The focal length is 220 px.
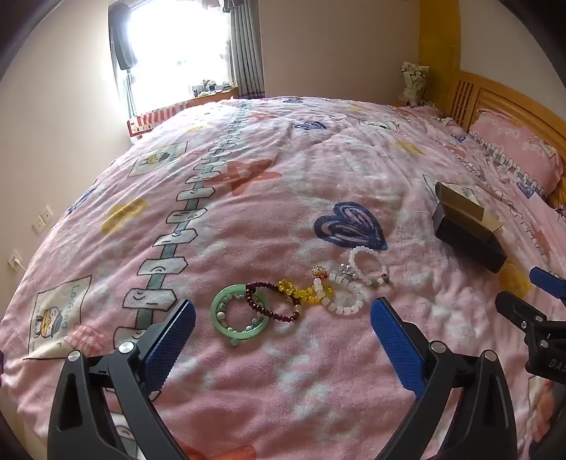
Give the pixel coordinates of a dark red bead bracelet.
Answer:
(270, 301)

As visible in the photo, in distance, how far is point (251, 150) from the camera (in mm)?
562

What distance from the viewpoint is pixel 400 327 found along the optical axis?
81 mm

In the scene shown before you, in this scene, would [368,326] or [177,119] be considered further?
[177,119]

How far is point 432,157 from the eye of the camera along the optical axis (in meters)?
0.575

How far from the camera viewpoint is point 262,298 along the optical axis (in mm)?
270

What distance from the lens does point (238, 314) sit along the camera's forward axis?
256 mm

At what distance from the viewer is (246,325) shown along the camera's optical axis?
0.247 metres

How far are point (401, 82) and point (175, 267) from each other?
222.4 cm

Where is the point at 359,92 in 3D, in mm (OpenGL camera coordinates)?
(699, 1355, -1518)

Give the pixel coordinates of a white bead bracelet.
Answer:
(345, 295)

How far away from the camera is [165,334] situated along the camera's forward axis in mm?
75

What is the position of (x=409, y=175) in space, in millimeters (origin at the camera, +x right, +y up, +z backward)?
(327, 176, -471)

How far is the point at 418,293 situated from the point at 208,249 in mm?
318

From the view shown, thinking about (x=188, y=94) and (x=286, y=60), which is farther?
(x=188, y=94)

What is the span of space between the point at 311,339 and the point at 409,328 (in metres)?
0.168

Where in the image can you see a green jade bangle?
(240, 314)

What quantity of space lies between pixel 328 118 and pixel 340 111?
0.177 metres

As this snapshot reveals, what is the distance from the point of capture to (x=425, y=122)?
3.079 feet

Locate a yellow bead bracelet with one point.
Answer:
[304, 291]

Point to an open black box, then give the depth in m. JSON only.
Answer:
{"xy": [466, 230], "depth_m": 0.251}

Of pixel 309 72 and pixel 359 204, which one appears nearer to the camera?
pixel 359 204
